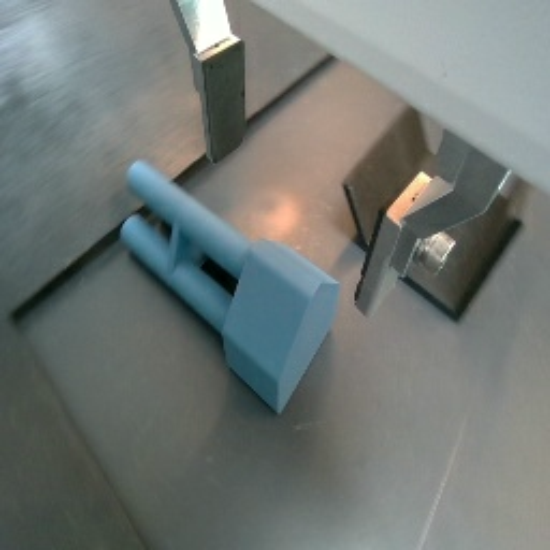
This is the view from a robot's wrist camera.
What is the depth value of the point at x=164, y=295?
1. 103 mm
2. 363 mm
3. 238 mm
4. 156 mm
3.
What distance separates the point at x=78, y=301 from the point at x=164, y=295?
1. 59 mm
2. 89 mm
1.
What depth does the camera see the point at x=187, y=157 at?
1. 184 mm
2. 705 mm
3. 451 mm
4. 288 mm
4.
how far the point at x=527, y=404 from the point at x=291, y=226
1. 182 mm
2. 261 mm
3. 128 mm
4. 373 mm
1.
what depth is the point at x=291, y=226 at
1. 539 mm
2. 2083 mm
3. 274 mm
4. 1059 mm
3.
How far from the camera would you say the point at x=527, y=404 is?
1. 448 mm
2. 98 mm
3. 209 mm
3.
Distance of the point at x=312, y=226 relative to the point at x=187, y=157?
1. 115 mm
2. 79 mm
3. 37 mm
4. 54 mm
1.
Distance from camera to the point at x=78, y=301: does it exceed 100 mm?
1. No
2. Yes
2.
